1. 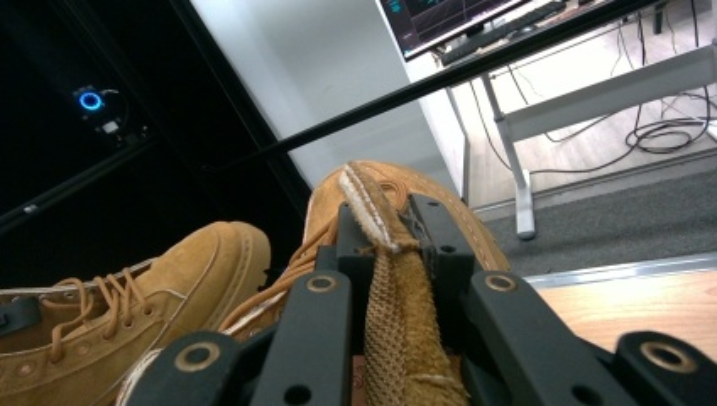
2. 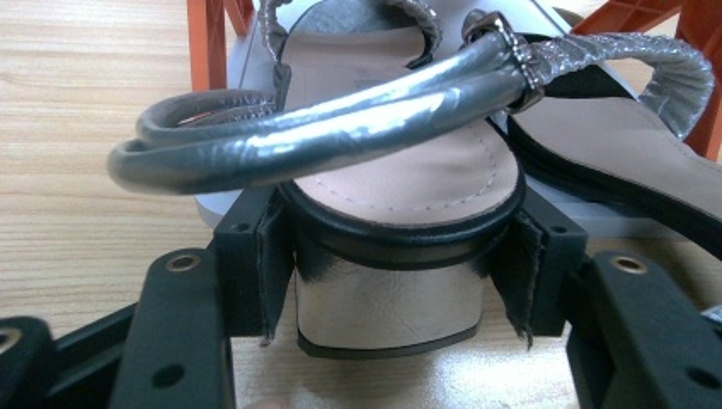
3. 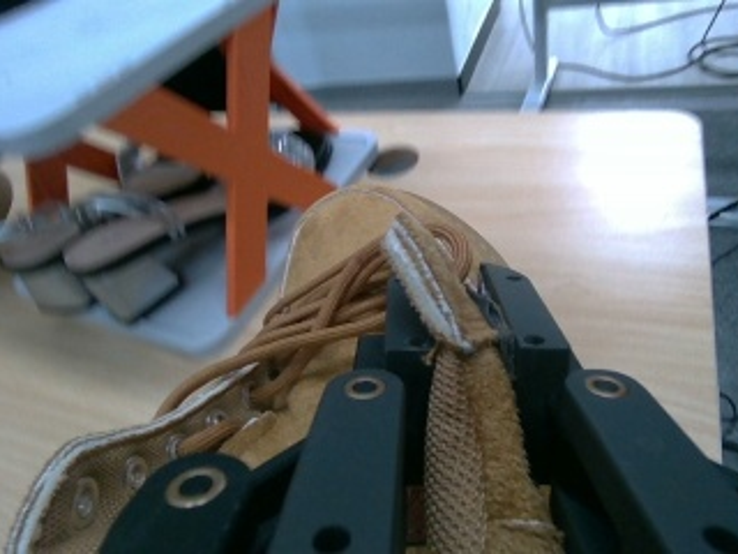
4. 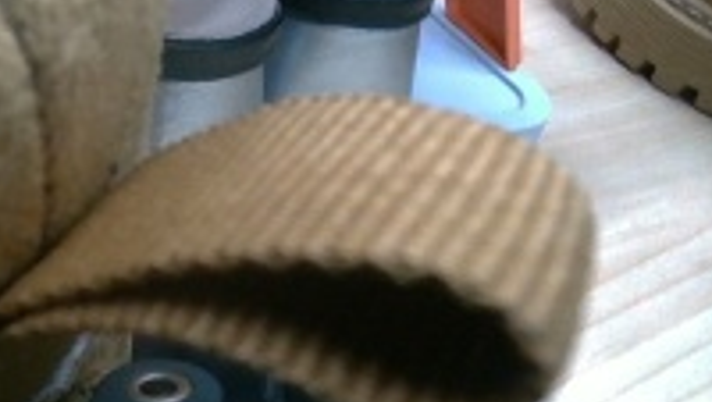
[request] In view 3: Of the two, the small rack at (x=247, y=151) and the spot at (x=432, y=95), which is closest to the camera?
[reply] the small rack at (x=247, y=151)
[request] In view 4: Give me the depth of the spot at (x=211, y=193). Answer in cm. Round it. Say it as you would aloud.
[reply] six centimetres
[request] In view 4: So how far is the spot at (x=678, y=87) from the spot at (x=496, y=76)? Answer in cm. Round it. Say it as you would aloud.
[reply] nine centimetres
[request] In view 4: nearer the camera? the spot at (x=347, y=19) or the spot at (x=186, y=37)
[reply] the spot at (x=186, y=37)
